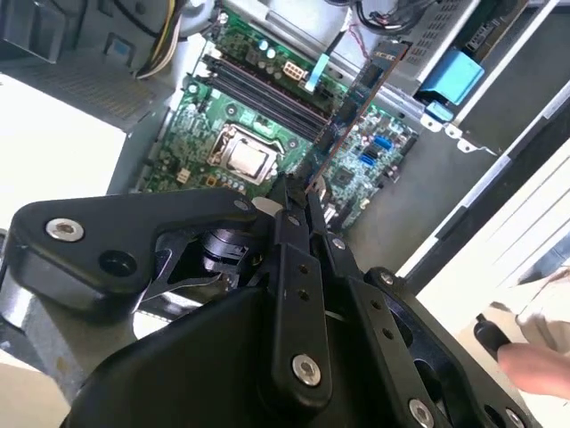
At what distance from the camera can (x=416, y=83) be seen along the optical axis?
0.243 m

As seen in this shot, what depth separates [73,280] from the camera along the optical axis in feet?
0.206

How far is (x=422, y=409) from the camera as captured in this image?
0.064 meters

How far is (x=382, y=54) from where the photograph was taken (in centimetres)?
14.8

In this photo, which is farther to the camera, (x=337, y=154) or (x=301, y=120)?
(x=337, y=154)

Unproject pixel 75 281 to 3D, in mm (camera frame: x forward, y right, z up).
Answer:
(63, -38, -12)

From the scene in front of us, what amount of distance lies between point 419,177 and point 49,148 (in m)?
0.322

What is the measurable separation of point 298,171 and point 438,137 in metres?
0.255

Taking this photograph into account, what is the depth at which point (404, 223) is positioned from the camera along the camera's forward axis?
34.3 centimetres

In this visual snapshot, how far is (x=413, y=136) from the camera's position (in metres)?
0.392

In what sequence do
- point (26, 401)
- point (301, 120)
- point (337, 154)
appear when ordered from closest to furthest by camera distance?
point (301, 120) → point (337, 154) → point (26, 401)

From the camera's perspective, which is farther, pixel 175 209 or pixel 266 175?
pixel 266 175

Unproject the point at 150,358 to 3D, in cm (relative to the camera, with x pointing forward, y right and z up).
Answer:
(6.0, -2.3, -2.5)

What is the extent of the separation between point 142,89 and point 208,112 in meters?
0.073

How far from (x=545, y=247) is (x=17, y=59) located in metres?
0.656

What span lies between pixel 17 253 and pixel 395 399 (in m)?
0.074

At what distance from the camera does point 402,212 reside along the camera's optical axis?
358 millimetres

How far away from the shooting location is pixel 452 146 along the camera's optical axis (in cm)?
33.3

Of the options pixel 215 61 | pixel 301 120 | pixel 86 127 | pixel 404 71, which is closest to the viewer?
pixel 86 127

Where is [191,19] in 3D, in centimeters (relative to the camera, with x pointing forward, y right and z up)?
(33.5, -8.8, 18.6)

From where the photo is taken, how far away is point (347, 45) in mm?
360

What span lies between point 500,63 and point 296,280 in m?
0.226

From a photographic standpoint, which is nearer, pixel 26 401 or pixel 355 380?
pixel 355 380
